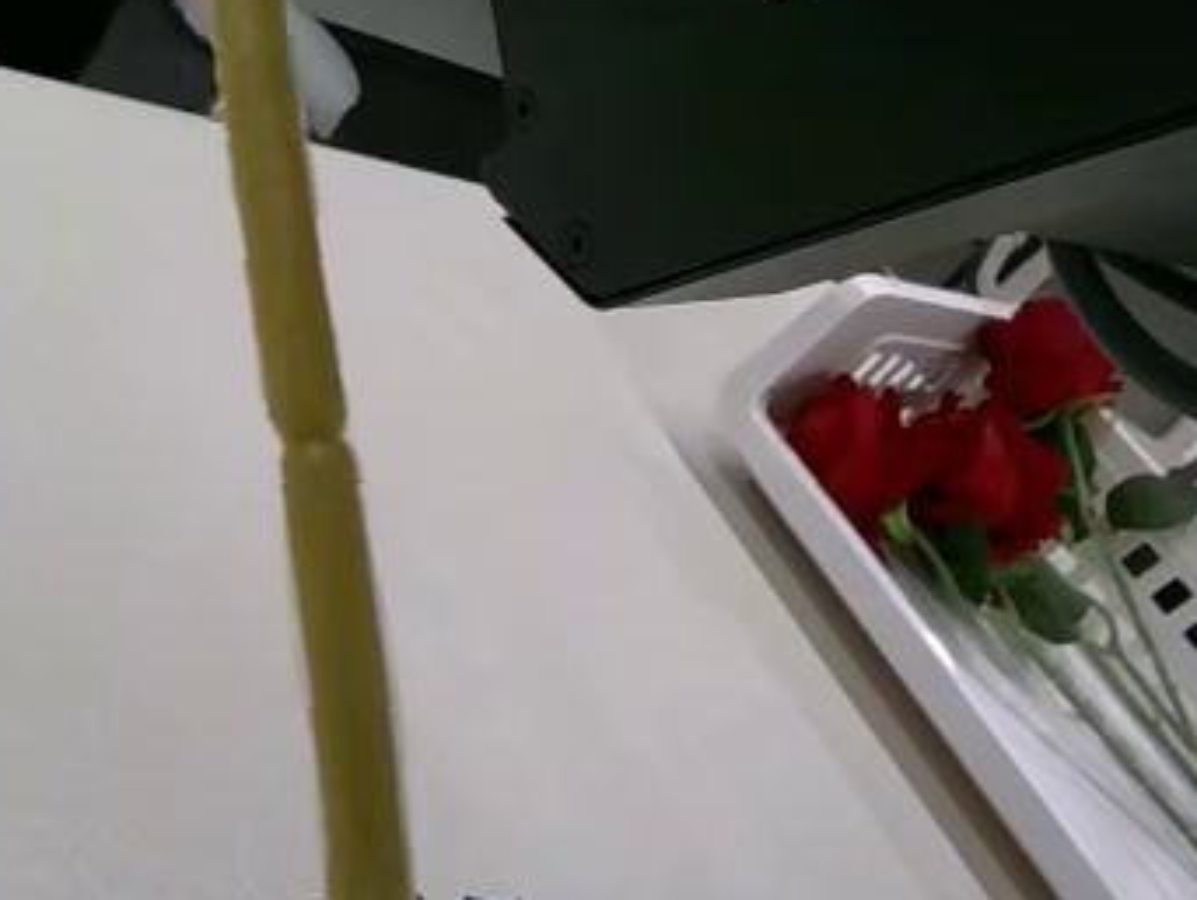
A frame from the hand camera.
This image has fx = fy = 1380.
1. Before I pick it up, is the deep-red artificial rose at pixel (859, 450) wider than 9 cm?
No.
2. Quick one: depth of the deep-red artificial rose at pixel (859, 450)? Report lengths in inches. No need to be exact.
26 in.
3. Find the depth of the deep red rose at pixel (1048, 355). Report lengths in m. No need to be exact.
0.77 m.
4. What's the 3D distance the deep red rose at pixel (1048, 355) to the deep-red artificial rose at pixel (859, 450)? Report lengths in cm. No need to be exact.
17 cm.
